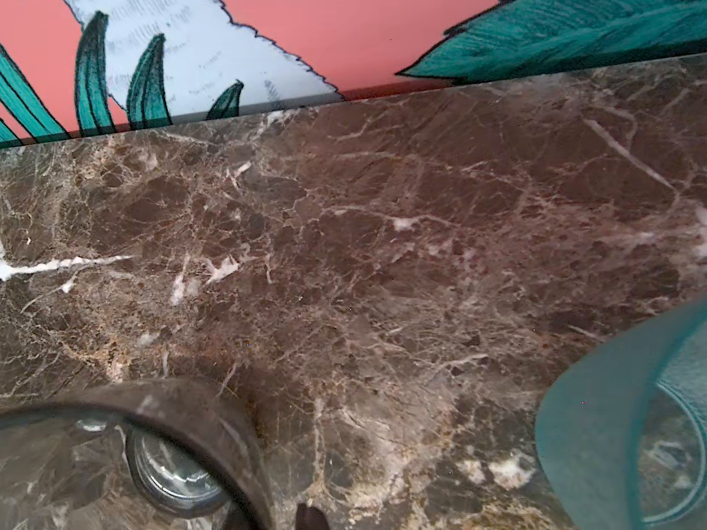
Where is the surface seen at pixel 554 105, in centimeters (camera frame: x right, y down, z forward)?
(8.9, -6.9, 22.7)

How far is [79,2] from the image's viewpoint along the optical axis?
191mm

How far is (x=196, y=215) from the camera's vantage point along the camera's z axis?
238mm

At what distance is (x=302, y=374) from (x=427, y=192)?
104 millimetres

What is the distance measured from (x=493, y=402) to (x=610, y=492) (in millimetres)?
106

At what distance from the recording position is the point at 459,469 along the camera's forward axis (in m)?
0.194

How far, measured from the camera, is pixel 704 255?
204mm

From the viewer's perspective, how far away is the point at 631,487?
0.087 meters

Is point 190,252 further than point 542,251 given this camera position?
Yes

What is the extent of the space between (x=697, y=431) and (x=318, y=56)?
0.733ft

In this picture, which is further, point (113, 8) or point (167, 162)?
point (167, 162)

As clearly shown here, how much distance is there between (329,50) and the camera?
0.233m

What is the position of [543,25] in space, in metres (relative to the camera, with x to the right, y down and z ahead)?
(0.084, -0.103, 0.227)

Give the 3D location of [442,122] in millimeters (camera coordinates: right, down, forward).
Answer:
(41, -66, 232)

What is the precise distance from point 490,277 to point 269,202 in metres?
0.115

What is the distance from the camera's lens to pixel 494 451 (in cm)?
19.4

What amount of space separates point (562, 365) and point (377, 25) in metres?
0.166

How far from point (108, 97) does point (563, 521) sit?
312 mm

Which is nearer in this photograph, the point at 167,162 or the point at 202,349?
the point at 202,349

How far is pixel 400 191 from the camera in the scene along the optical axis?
8.91 inches

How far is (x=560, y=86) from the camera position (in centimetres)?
22.9
